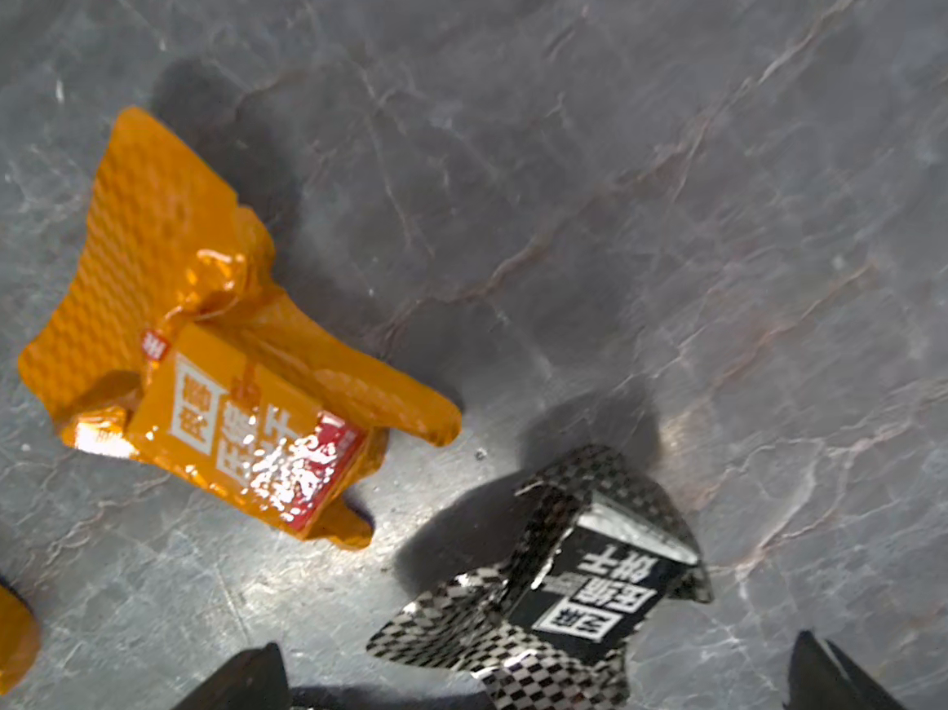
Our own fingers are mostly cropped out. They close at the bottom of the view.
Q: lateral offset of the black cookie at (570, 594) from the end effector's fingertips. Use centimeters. Right 0.9 cm
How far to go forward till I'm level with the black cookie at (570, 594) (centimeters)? 3.0 cm
